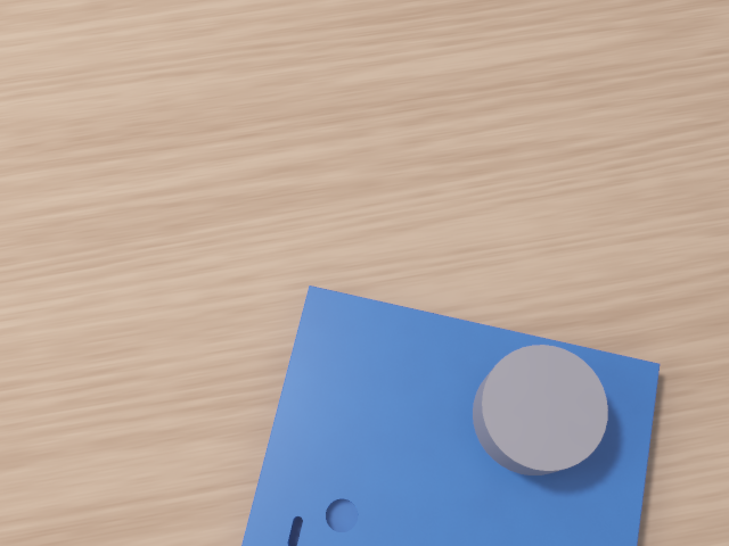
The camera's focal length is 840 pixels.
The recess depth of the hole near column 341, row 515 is 0.5 cm.
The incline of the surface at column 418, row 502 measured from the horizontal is 0 deg.
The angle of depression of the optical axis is 73 deg.
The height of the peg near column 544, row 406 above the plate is 2.9 cm.
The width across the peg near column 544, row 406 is 5.2 cm.
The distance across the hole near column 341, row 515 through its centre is 1.4 cm.
